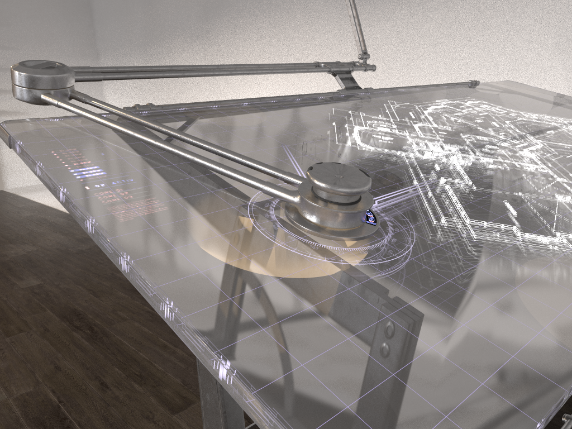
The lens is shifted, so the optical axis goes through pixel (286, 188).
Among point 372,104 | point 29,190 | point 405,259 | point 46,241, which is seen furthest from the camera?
point 29,190

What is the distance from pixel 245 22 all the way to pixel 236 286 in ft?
14.6

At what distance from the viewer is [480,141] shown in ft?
4.00

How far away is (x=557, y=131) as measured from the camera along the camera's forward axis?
144 centimetres

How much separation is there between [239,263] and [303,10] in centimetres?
383

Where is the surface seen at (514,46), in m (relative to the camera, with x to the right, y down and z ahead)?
(1.33, -0.83, 2.89)

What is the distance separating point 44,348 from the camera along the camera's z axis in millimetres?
1988

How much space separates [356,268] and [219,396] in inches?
13.4

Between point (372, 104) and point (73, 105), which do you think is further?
point (372, 104)

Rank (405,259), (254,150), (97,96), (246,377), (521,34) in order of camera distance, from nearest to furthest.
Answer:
(246,377) < (405,259) < (254,150) < (521,34) < (97,96)

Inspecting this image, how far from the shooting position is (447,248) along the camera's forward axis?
0.69 meters

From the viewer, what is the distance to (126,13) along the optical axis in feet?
20.9

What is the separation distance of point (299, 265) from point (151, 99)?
607 centimetres

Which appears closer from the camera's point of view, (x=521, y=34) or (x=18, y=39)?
(x=521, y=34)

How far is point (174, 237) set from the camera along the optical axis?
62cm

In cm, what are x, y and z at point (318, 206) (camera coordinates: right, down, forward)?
(4, 2, 67)

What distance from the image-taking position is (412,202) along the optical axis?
819 mm

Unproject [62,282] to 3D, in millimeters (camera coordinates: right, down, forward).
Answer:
(-1244, 522, 2758)

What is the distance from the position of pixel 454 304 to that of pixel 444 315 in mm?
30

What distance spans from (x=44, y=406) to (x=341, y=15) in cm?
323

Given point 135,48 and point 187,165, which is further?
point 135,48

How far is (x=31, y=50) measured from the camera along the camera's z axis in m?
6.69

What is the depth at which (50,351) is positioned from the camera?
1.96 m
